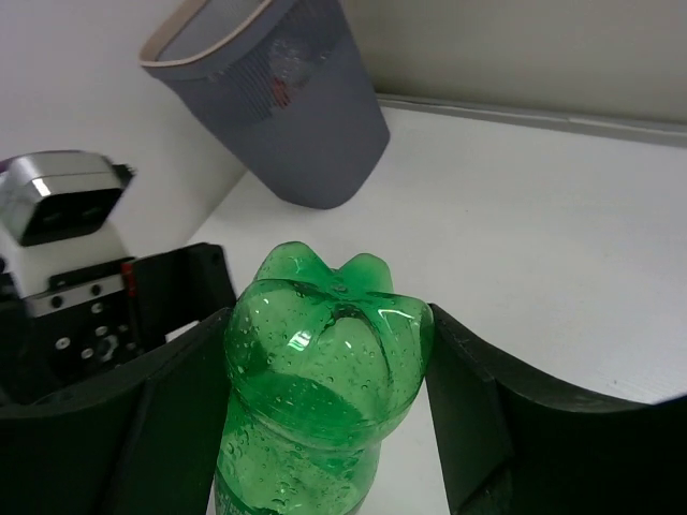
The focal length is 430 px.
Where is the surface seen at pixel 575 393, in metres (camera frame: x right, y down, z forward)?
(0.040, 0.023, 0.074)

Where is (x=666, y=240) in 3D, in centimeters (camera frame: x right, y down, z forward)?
(33.0, -2.0, 43.1)

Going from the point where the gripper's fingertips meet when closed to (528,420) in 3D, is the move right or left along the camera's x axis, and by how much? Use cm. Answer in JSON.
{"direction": "right", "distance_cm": 3.2}

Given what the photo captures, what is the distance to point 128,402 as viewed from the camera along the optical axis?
0.07 m

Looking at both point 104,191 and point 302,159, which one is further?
point 302,159

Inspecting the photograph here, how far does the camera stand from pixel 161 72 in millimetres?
502

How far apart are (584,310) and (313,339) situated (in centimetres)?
40.8

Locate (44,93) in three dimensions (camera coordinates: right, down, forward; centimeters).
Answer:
(-44.1, -24.4, 61.4)

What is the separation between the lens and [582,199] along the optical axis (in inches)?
19.62

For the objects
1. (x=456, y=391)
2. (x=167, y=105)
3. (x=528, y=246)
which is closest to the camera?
(x=456, y=391)

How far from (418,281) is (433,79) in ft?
1.27

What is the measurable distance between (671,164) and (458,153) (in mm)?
257

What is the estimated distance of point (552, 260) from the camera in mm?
475

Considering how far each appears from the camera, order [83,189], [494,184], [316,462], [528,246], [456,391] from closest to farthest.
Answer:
[456,391], [316,462], [83,189], [528,246], [494,184]

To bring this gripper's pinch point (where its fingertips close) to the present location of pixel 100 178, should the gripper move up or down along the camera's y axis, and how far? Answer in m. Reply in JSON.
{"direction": "up", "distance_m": 0.059}

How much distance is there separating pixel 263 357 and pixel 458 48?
65.2 cm

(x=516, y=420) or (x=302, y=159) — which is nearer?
(x=516, y=420)

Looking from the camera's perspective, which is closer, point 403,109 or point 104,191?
point 104,191

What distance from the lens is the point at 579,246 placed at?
47.0cm

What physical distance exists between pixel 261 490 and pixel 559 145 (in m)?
0.57

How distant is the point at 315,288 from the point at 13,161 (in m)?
0.16

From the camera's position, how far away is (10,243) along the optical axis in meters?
0.20

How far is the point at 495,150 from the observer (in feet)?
1.97

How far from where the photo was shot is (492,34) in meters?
0.58

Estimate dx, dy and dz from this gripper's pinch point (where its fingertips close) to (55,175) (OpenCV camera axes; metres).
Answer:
(-0.124, -0.057, 0.037)

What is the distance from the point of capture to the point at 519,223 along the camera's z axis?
519mm

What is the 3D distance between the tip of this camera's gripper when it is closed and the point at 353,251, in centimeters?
46.8
